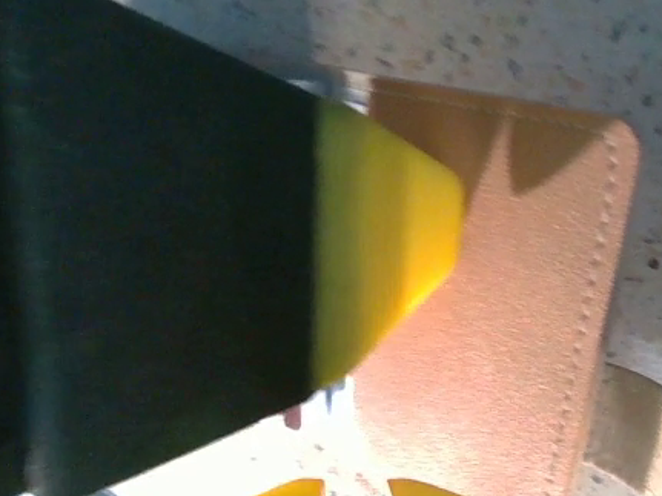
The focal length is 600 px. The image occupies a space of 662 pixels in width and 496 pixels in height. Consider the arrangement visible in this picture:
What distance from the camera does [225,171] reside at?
6.5 centimetres

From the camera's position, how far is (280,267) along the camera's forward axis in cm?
6.9

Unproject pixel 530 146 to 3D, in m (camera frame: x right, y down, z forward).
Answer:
(0.037, -0.019, 0.113)

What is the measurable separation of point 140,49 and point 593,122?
8.1cm

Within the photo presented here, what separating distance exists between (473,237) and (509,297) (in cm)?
1.4

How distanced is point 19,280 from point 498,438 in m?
0.109

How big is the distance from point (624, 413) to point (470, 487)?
1.67 inches

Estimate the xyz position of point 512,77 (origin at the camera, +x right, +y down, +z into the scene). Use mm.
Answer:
(36, -34, 121)

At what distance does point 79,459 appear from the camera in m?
0.067

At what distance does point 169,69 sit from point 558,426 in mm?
106

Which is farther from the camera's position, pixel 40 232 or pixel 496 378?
pixel 496 378

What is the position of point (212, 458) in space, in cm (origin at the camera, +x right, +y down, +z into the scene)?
(-4.4, 7.8, 22.0)

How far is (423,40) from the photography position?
0.129 metres

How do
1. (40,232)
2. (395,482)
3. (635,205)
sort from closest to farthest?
1. (40,232)
2. (395,482)
3. (635,205)

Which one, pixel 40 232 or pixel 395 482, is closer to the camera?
pixel 40 232

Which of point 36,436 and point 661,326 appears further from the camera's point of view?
point 661,326

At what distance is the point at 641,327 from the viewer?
120 mm

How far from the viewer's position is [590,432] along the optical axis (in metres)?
0.127

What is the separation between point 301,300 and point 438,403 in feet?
0.275

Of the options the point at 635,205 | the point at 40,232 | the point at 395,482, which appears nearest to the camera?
the point at 40,232

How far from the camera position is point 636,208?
4.50 inches

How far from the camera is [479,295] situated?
0.415 feet

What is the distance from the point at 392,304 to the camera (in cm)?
8.1
